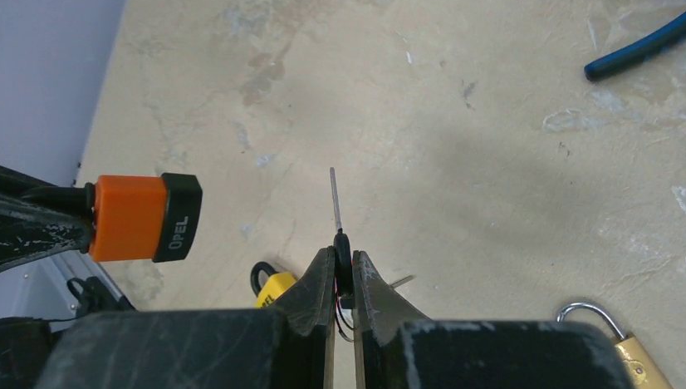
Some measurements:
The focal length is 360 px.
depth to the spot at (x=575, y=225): 21 cm.
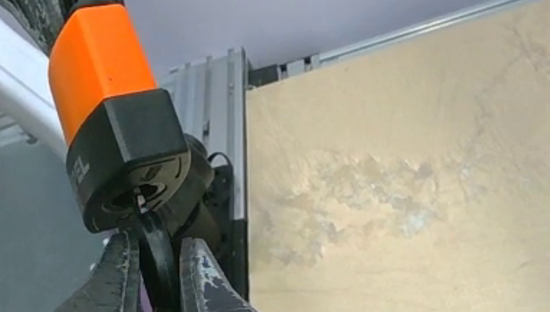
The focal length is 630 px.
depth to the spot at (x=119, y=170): 13 cm.
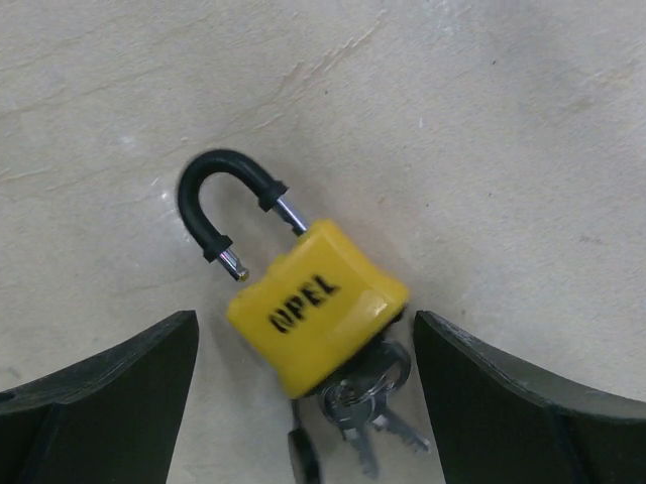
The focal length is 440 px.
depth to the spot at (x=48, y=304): 17 cm.
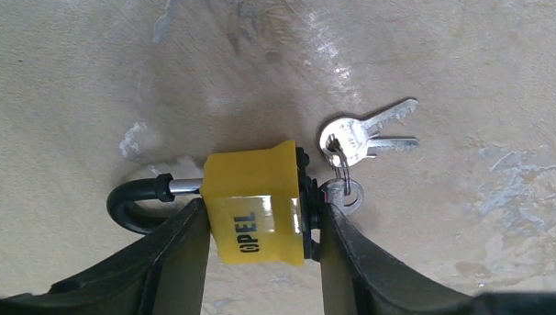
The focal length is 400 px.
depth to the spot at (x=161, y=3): 12 cm.
